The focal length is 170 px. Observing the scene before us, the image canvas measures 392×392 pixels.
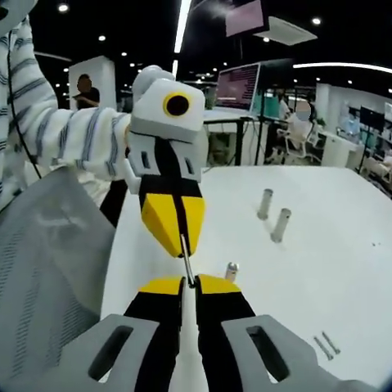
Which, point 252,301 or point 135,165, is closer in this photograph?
point 135,165

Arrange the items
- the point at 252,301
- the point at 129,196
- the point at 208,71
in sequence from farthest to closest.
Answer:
1. the point at 208,71
2. the point at 129,196
3. the point at 252,301

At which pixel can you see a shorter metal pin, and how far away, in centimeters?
(231, 270), 17.6 centimeters

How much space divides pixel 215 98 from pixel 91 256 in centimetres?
93.7

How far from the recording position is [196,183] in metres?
0.157

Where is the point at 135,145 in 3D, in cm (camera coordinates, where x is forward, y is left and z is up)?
(15.3, 5.7, 4.8)

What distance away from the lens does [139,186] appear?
137 mm

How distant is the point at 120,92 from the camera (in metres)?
4.388

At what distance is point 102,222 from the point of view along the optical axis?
0.977ft

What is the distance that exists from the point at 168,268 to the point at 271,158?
2.524 metres

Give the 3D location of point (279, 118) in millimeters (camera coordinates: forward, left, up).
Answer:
(1601, -920, 844)

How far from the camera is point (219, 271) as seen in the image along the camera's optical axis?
24.0 cm

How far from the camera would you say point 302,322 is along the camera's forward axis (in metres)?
0.152

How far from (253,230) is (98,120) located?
33.9 cm

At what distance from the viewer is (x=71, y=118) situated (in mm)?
215

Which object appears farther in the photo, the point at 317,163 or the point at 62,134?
the point at 317,163

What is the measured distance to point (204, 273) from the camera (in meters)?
0.240

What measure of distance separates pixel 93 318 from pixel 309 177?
754mm
